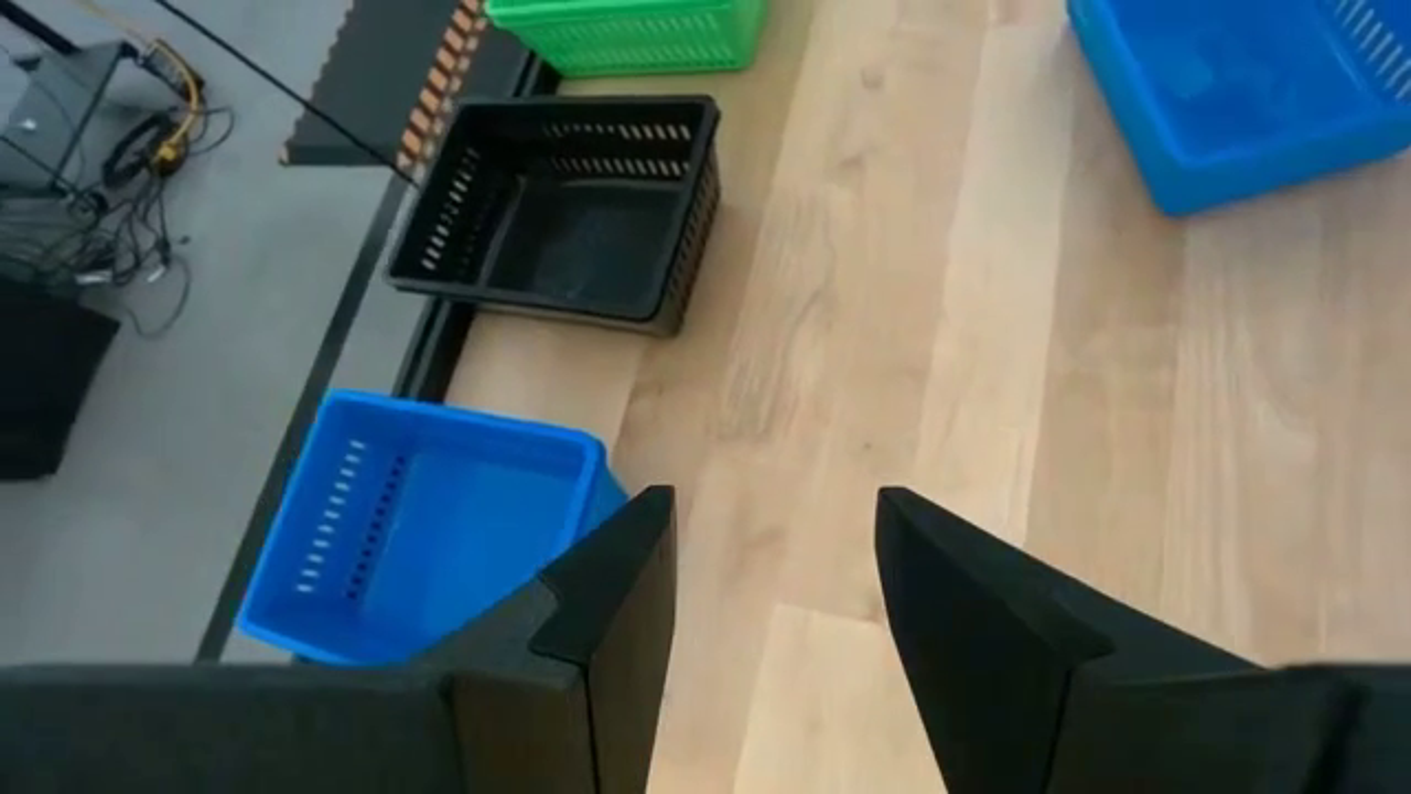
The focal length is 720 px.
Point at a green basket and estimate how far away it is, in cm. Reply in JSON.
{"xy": [600, 36], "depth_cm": 39.1}
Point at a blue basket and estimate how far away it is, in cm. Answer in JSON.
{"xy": [444, 497], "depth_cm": 36.3}
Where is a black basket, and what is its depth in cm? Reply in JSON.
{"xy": [569, 197], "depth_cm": 40.4}
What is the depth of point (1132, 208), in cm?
30.8
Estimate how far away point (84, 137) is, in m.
2.199
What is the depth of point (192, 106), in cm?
209.1
